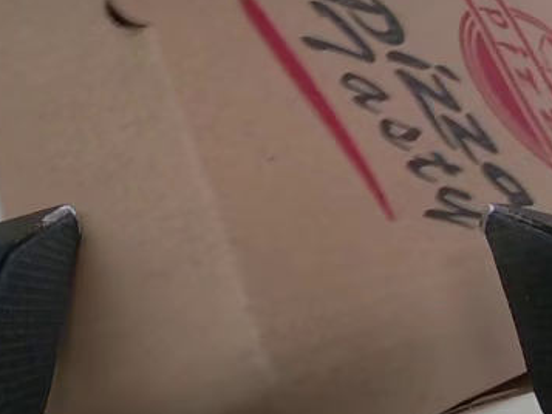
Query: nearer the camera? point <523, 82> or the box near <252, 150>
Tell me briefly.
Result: The box near <252, 150>, by the look of it.
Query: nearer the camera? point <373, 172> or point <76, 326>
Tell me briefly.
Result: Point <76, 326>, by the look of it.
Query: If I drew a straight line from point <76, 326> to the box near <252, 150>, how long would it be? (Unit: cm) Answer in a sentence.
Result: It's about 4 centimetres.
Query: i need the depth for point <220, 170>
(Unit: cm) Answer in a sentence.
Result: It's 10 centimetres away.
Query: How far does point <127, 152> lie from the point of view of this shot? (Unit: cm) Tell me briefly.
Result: Somewhere near 10 centimetres.
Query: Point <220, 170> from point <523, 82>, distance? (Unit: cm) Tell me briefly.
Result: Somewhere around 11 centimetres.
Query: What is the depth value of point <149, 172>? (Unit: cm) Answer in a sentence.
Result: I'd estimate 10 centimetres.
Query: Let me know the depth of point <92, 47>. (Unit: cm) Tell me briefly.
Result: Roughly 11 centimetres.
